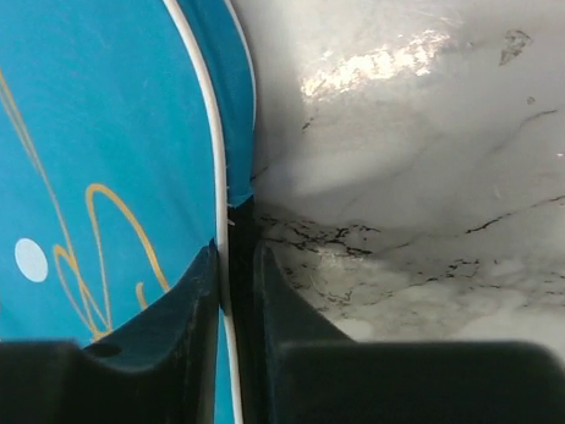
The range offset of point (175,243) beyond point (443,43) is 48mm.
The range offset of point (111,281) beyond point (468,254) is 51mm.
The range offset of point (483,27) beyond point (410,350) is 72mm.
